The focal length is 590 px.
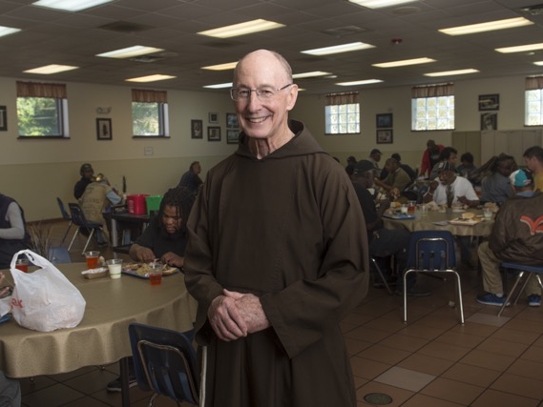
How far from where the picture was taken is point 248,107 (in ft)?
5.20

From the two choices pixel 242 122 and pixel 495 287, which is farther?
pixel 495 287

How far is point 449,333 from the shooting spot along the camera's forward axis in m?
4.59

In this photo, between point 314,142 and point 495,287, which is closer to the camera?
point 314,142

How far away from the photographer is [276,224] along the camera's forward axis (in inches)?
62.9

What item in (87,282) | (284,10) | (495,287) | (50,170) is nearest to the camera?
(87,282)

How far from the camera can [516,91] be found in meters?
13.5

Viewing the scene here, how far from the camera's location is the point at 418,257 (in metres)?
4.86

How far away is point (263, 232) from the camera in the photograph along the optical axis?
1.61m

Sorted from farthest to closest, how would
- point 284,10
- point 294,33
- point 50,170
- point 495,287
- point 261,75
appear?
point 50,170
point 294,33
point 284,10
point 495,287
point 261,75

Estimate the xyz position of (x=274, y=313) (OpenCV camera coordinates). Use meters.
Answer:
(0.01, 0.28, 1.51)

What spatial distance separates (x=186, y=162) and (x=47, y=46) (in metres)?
7.15

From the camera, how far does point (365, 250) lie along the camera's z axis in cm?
156

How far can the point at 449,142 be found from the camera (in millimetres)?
14520

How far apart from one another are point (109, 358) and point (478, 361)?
2.63 metres

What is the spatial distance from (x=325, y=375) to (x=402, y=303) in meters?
4.01

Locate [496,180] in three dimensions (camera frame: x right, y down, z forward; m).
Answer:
(2.73, -0.28, 7.22)

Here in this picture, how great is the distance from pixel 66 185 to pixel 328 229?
11763 millimetres

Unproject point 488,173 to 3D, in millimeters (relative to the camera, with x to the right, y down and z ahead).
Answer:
(2730, -373, 7511)

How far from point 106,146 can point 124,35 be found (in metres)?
5.78

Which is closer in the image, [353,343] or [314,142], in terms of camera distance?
[314,142]

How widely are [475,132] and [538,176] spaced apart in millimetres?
8443

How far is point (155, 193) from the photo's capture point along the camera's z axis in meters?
14.6
